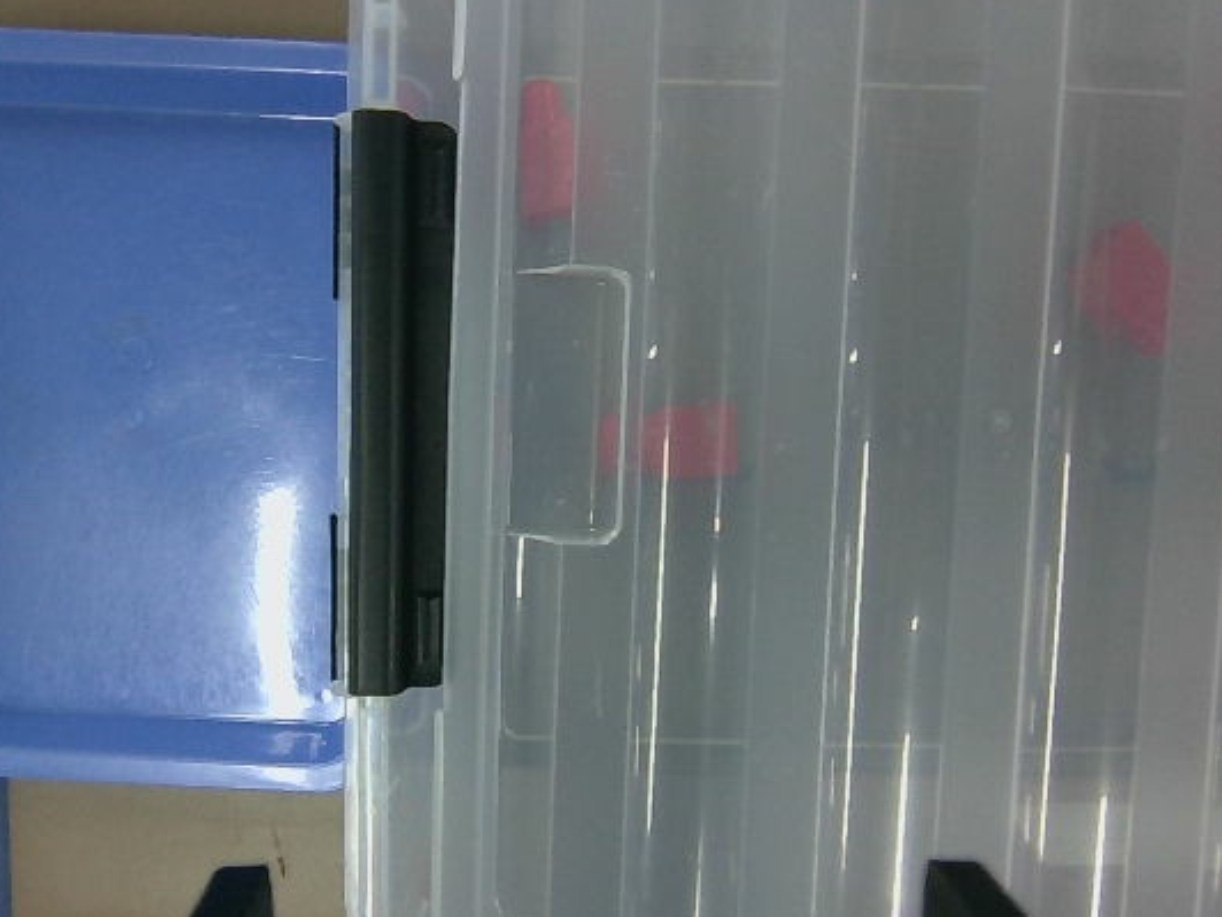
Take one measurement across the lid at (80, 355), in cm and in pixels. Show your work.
Actual size ≈ 33.1 cm
Edge pixels: (78, 778), (83, 36)
Apparent size = √((83 − 78)² + (778 − 36)²) = 742 px
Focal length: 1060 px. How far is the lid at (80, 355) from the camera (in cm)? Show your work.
Depth = focal length × actual size ÷ apparent size = 1060 × 33.1 ÷ 742 = 47.3 cm
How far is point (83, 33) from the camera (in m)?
0.462
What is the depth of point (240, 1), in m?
0.486
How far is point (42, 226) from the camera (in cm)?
49.2
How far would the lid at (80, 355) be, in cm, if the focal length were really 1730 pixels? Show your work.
Depth = focal length × actual size ÷ apparent size = 1730 × 33.1 ÷ 742 = 77.2 cm
